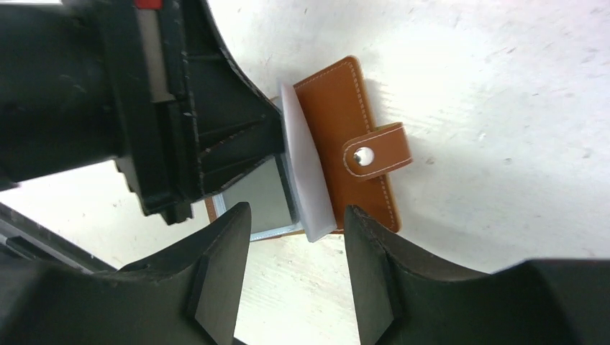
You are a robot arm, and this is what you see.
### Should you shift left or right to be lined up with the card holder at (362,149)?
Right, as far as I can tell.

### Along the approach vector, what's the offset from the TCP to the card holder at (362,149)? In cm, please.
About 4 cm along the axis.

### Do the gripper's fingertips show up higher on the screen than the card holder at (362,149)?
No.

